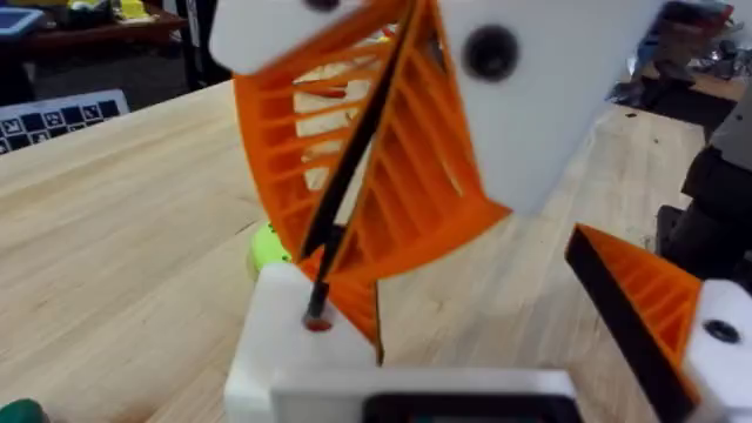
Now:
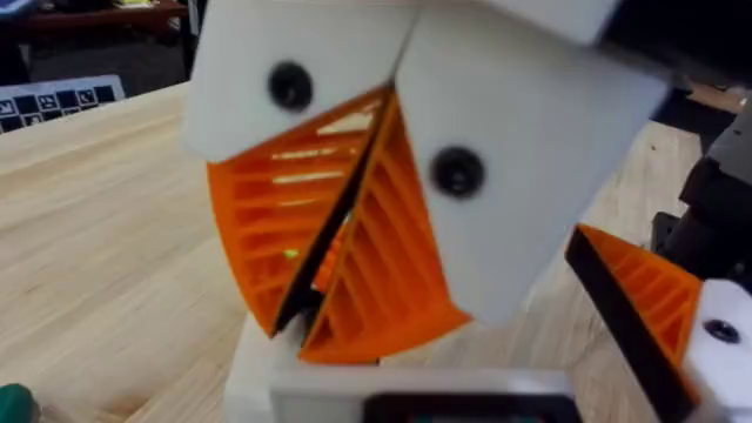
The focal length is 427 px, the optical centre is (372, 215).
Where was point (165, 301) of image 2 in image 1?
[170, 312]
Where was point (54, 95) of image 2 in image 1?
[59, 112]
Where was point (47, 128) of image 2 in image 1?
[53, 145]
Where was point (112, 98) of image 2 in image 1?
[116, 112]
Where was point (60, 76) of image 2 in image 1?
[64, 93]
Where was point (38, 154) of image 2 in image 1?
[43, 171]
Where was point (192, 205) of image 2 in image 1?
[195, 216]
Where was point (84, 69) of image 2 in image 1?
[87, 85]
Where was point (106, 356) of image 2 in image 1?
[114, 369]
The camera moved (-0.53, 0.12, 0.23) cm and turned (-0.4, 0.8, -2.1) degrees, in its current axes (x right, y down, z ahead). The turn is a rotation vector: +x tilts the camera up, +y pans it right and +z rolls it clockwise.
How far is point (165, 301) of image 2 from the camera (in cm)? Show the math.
Match in image 1: (170, 312)
Lens distortion: small
Without the rotation = (170, 312) rotated by (0.4, -0.8, 2.1) degrees = (160, 302)
Shift in x = 160 − 165 = -5 px, too small to triangulate
Depth by eye ≈ 34.2 cm
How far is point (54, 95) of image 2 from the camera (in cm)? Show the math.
Match in image 1: (59, 112)
Lens distortion: small
Without the rotation = (59, 112) rotated by (0.4, -0.8, 2.1) degrees = (53, 96)
Shift in x = 53 − 54 = -1 px, too small to triangulate
Depth by eye ≈ 130.9 cm
